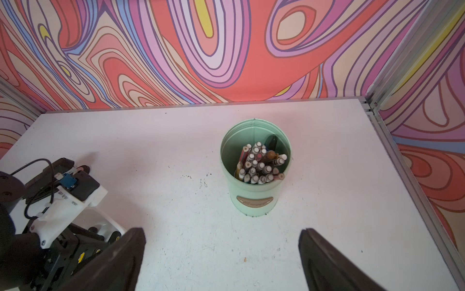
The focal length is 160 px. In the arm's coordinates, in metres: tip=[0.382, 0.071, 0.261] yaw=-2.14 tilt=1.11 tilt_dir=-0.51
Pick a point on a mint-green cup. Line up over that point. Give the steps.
Mint-green cup: pixel (253, 201)
Spot straight below the gripper: (240, 263)
Offset right in the picture ≈ 0.027 m
Offset up in the picture ≈ 0.071 m
Picture right, in the arm's axes = (cos(yaw), sin(yaw)) = (cos(-2.14), sin(-2.14)) = (-0.539, -0.842)
Picture up, in the arm's axes = (-sin(yaw), cos(yaw)) = (0.842, -0.539)
Move = offset right · picture right + offset up · picture up = 0.027 · (-0.539, -0.842) + 0.071 · (0.842, -0.539) = (0.045, -0.061) m
New position = tip + move = (0.382, 0.071) + (0.045, -0.061) = (0.427, 0.010) m
Distance to move = √(0.045² + (-0.061)²) = 0.076 m
Already lined up (within 0.02 m)? 0.076 ≥ 0.02, so no
